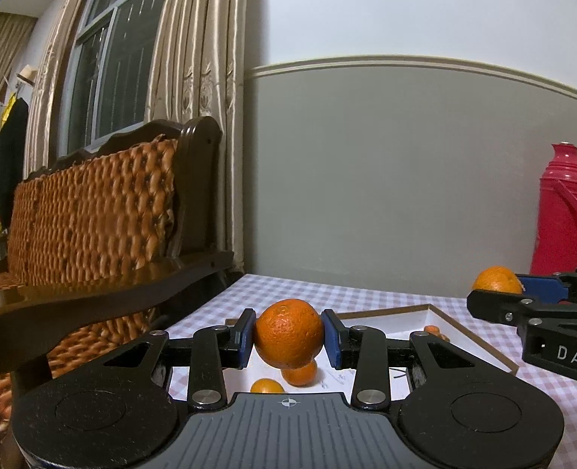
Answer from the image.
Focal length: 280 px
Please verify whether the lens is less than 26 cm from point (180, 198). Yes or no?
No.
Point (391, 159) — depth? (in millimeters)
Approximately 590 mm.
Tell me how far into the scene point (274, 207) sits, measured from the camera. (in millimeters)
Maybe 708 mm.
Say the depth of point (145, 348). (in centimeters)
It's 8.3 cm away.
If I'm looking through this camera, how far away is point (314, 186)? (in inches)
Approximately 26.1 in.
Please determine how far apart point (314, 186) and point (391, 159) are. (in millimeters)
I get 193 mm.
